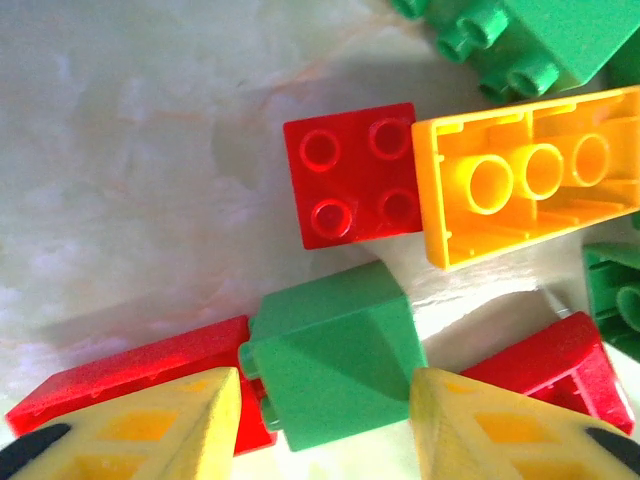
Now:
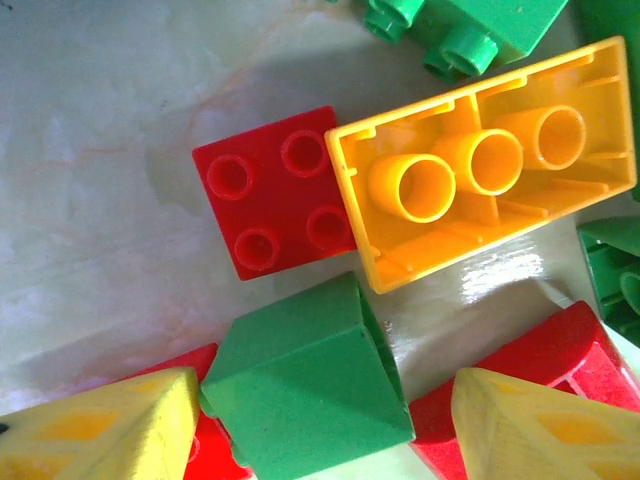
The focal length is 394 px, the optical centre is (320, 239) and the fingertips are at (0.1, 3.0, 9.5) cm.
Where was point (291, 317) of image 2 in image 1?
[332, 292]
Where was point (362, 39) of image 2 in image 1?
[427, 56]
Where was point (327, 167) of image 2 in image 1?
[407, 154]
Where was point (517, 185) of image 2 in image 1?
[556, 194]
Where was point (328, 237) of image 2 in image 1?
[395, 217]
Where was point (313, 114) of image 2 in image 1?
[396, 108]
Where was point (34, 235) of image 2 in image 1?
[86, 188]
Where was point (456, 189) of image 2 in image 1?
[512, 189]
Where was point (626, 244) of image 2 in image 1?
[629, 259]
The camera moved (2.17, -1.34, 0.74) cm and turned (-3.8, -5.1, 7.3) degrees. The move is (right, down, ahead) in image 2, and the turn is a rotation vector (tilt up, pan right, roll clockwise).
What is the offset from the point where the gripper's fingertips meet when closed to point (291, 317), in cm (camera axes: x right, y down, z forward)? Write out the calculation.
In image 1: (332, 292)
Lens distortion: small
Corrected for the turn = (332, 292) rotated by (3.8, 5.1, -7.3) degrees = (372, 262)
Disparity in x = 372 - 291 = 81 px
Pixels from centre = 372 - 320 = 52 px
Depth = (focal length · move right - pixels from centre · move ahead) / disparity = (394 · 2.17 - 52 · 0.74) / 81 = (854.98 - 38.48) / 81 = 816.5 / 81 = 10.1 cm
Right of the camera = (x - centre x) · depth / focal length = (291 - 320) · 10.1 / 394 = -0.7 cm
Down from the camera = (y - centre y) · depth / focal length = (317 - 239) · 10.1 / 394 = 2.0 cm
Offset = (right, down, depth) - fingertips = (-0.7, 2.0, 10.1) - (0.1, 3.0, 9.5) = (-0.8, -1.0, 0.6) cm
Would the fingertips close on that exact spot? maybe
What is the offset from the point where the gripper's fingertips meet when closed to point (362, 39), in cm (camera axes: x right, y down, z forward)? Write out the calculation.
In image 1: (427, 56)
Lens distortion: small
Corrected for the turn = (427, 56) rotated by (3.8, 5.1, -7.3) degrees = (442, 2)
Disparity in x = 442 - 362 = 80 px
Pixels from centre = 442 - 320 = 122 px
Depth = (focal length · move right - pixels from centre · move ahead) / disparity = (394 · 2.17 - 122 · 0.74) / 80 = (854.98 - 90.28) / 80 = 764.7 / 80 = 9.6 cm
Right of the camera = (x - centre x) · depth / focal length = (362 - 320) · 9.6 / 394 = 1.0 cm
Down from the camera = (y - centre y) · depth / focal length = (39 - 239) · 9.6 / 394 = -4.9 cm
Offset = (right, down, depth) - fingertips = (1.0, -4.9, 9.6) - (0.1, 3.0, 9.5) = (0.9, -7.9, 0.1) cm
Would the fingertips close on that exact spot? no
